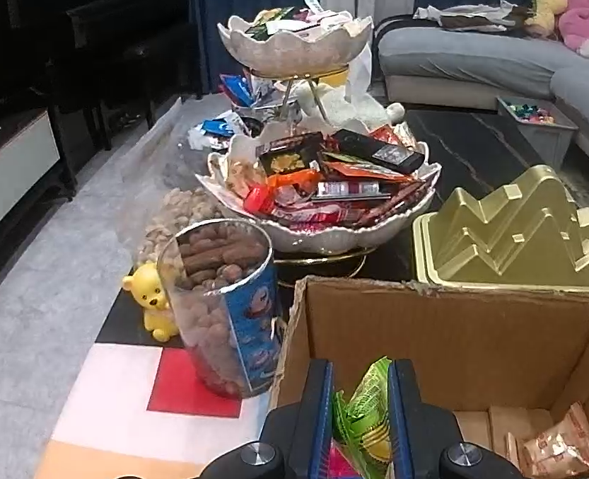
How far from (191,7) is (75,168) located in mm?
1205

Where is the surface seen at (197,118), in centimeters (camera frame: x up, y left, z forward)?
(63.0, 51.9, 218.9)

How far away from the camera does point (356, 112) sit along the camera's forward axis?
72.1 cm

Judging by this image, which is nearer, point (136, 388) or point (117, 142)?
point (136, 388)

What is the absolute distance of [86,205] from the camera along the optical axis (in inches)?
62.06

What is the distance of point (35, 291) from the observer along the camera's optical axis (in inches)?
46.62

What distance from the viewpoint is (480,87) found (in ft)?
5.420

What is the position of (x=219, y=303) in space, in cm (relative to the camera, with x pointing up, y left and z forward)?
(-4.8, 5.7, 32.2)

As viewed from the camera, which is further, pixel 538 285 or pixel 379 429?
pixel 538 285

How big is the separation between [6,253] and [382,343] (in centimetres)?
151.2

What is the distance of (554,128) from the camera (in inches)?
55.46

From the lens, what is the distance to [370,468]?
116mm

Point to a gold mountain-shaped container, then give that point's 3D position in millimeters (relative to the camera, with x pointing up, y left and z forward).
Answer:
(514,234), at (6, -185, 334)

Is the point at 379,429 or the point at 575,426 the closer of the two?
the point at 379,429

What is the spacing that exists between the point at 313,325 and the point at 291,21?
14.30 inches

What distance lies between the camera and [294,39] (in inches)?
17.27

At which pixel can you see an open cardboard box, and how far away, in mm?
(457,326), 292 mm

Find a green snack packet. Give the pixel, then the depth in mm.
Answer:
[365,422], 121 mm

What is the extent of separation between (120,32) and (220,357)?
68.39 inches

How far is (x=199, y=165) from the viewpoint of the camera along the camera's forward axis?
57.4cm
